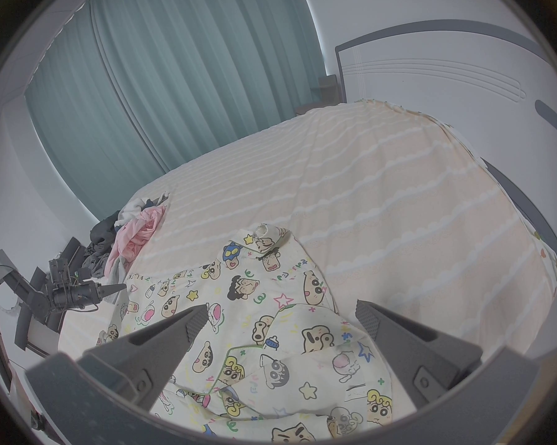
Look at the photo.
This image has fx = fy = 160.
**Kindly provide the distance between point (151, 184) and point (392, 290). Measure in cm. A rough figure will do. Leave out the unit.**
165

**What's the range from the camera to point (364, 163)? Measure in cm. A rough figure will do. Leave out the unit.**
33

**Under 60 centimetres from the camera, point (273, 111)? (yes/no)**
No

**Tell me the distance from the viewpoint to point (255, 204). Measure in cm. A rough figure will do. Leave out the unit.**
43

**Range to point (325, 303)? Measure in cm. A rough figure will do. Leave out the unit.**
20

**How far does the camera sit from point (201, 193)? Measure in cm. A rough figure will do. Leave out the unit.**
61

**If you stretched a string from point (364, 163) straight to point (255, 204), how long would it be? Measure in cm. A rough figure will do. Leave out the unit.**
29

